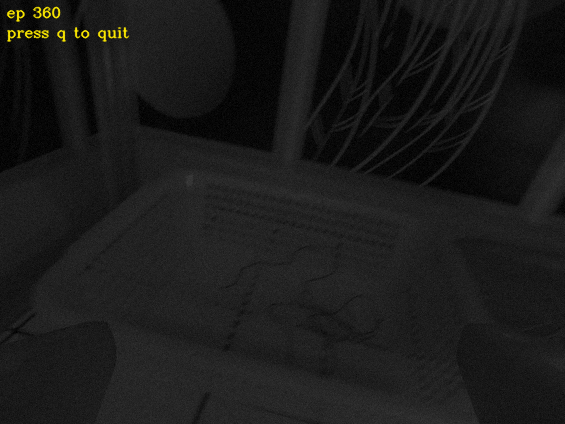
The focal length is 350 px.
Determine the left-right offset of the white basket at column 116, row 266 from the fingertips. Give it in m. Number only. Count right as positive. -0.163
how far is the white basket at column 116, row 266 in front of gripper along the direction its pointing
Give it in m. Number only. 0.210
